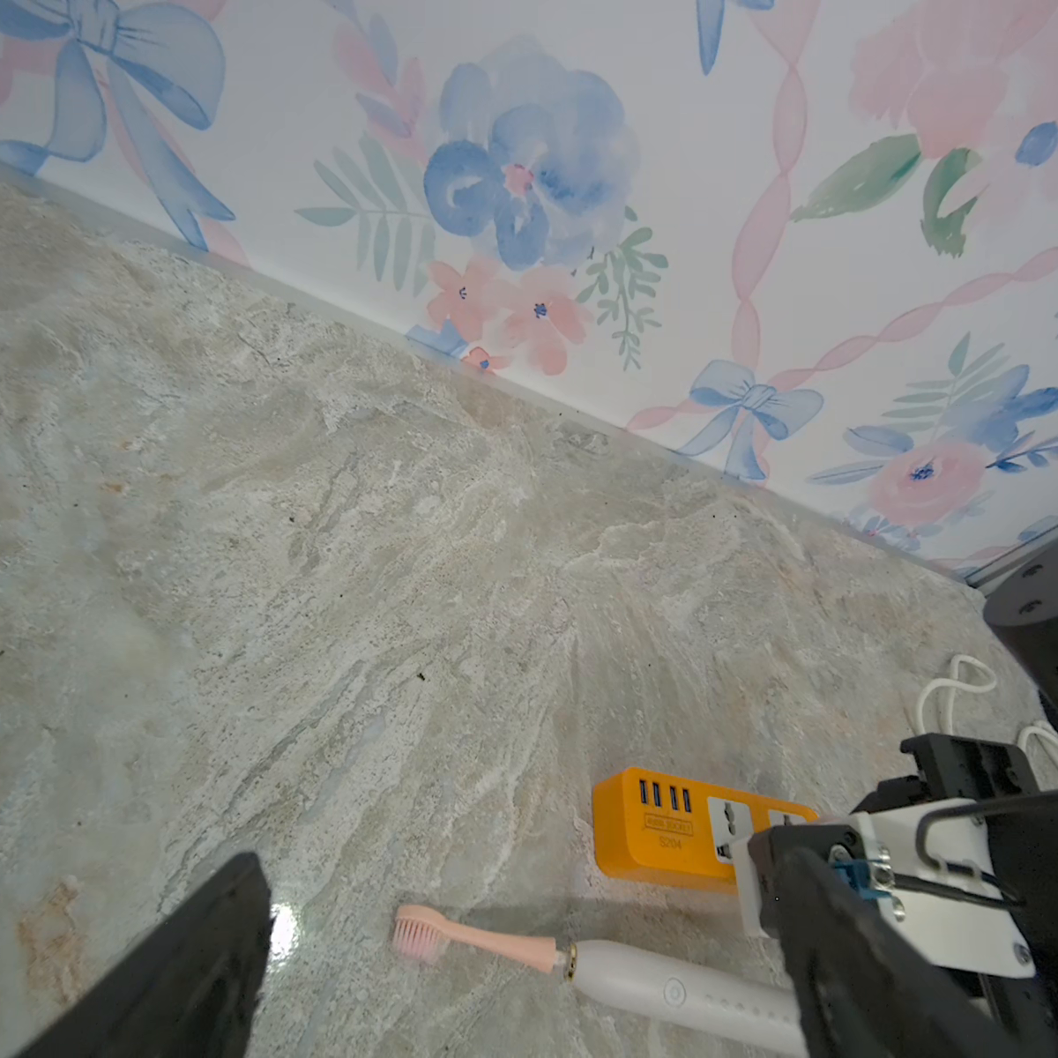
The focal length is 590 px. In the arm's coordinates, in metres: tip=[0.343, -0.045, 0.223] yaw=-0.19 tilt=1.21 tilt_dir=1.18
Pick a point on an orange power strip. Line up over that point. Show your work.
Orange power strip: at (665, 821)
Going straight down, the gripper lands at: (287, 989)
Offset right in the image ≈ 0.183 m
Offset up in the image ≈ 0.076 m
Image right, in the arm's axes = (cos(yaw), sin(yaw)) = (cos(-0.19), sin(-0.19)) = (0.982, -0.189)
Image up, in the arm's axes = (-sin(yaw), cos(yaw)) = (0.189, 0.982)
Move = offset right * image right + offset up * image up = 0.183 * (0.982, -0.189) + 0.076 * (0.189, 0.982) = (0.194, 0.040) m
New position = tip + move = (0.343, -0.045) + (0.194, 0.040) = (0.537, -0.005) m
Distance to move = sqrt(0.194^2 + 0.040^2) = 0.198 m
Lined up already (within 0.02 m)? 0.198 >= 0.02, so no
